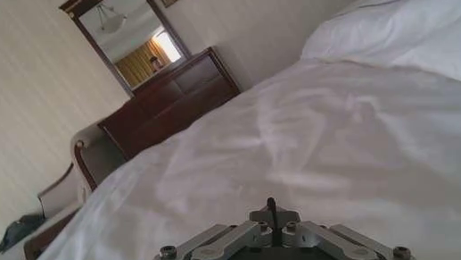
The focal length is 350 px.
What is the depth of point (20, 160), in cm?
345.2
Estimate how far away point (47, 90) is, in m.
3.291
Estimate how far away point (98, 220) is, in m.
0.832
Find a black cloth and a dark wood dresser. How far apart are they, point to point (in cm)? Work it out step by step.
Black cloth: at (19, 230), depth ≈ 322.2 cm
Dark wood dresser: at (197, 85), depth ≈ 290.2 cm
Gap in the image plane ≈ 215.2 cm
Depth gap = 322.2 − 290.2 = 32.0 cm
Total distance = √(gap in the image plane² + depth gap²) = √(215.2² + 32.0²) = 217.6 cm
